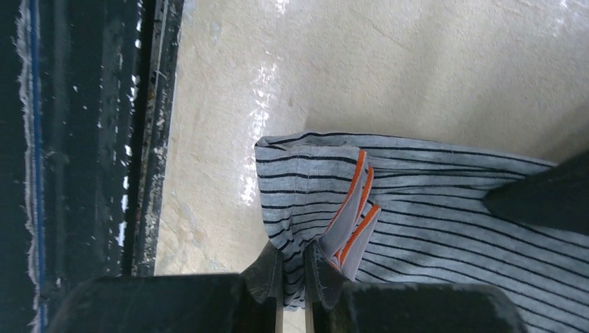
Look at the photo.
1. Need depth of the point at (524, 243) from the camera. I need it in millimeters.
About 134 mm.
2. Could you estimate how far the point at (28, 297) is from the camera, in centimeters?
Somewhere near 21.9 cm.
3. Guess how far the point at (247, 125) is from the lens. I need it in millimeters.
About 155 mm from the camera.
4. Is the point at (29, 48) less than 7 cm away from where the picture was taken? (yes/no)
no
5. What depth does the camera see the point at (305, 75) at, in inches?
Roughly 5.6 in.
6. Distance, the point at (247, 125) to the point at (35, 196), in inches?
~6.0 in
